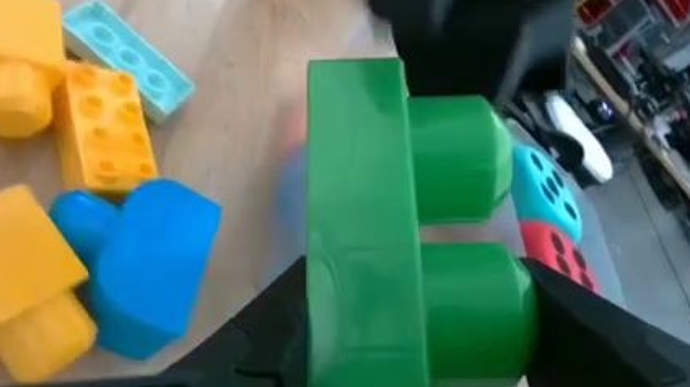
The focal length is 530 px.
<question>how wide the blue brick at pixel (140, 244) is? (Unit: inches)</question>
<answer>around 2.0 inches</answer>
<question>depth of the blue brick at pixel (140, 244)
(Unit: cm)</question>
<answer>around 19.0 centimetres</answer>
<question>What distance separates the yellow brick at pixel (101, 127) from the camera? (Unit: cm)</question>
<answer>around 21.1 centimetres</answer>
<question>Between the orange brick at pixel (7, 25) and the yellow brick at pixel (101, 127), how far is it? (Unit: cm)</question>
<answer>around 4.8 centimetres</answer>
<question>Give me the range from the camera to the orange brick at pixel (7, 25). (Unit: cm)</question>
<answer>around 19.5 centimetres</answer>
